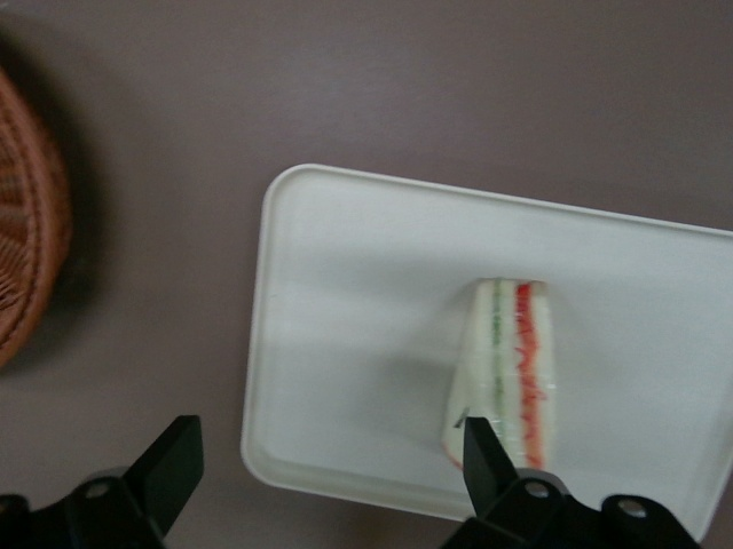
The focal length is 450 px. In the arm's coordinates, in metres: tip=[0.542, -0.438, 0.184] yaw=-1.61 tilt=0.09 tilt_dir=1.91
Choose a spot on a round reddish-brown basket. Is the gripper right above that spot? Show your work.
Round reddish-brown basket: pixel (34, 185)
Spot straight below the gripper: (372, 302)
Offset right in the image ≈ -0.211 m
Offset up in the image ≈ 0.088 m
Image right, in the arm's axes = (cos(yaw), sin(yaw)) = (cos(-1.61), sin(-1.61)) = (-0.039, -0.999)
Image up, in the arm's axes = (-sin(yaw), cos(yaw)) = (0.999, -0.039)
Move = offset right × image right + offset up × image up = -0.211 × (-0.039, -0.999) + 0.088 × (0.999, -0.039) = (0.096, 0.207) m
New position = tip + move = (0.542, -0.438) + (0.096, 0.207) = (0.638, -0.231) m
Distance to move = √(0.096² + 0.207²) = 0.228 m
Lined up (within 0.02 m)? 0.228 ≥ 0.02, so no
